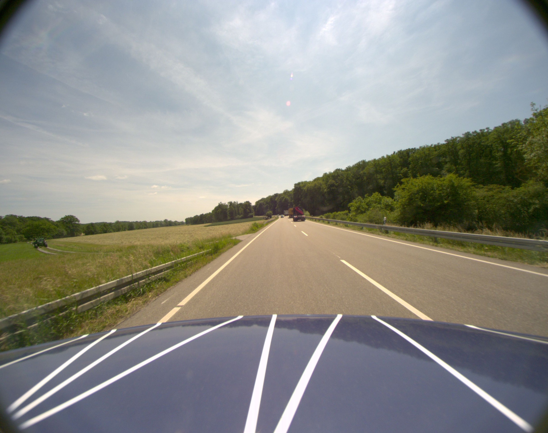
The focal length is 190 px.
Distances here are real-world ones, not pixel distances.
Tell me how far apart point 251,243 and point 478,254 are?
10206mm

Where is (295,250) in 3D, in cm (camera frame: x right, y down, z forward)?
(97, 151, 931)

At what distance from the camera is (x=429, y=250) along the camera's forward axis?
8082 millimetres

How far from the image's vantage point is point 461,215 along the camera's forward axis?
18653 millimetres

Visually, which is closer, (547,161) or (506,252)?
(506,252)

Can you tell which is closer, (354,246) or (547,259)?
(547,259)

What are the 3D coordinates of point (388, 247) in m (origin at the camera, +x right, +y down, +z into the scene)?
(5.47, 1.36, 9.25)

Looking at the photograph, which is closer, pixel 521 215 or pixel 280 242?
pixel 280 242

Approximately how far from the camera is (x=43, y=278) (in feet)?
51.2

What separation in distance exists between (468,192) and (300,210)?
28.9 meters

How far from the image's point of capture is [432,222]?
20.5 metres

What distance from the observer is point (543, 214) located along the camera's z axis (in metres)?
15.9

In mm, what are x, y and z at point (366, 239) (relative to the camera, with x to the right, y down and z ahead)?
(5841, 1290, 12235)

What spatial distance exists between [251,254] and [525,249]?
890cm

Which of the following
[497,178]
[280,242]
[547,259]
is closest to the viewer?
[547,259]

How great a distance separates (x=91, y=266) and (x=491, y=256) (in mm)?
27813

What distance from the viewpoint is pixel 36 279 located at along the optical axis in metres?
15.0

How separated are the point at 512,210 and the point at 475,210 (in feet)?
9.57

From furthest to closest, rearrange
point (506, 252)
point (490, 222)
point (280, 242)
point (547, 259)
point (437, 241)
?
point (490, 222)
point (280, 242)
point (437, 241)
point (506, 252)
point (547, 259)

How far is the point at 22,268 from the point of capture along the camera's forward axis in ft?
65.8

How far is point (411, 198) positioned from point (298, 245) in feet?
52.0

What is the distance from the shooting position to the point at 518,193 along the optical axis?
16808 millimetres

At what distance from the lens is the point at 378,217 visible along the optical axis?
23937 millimetres
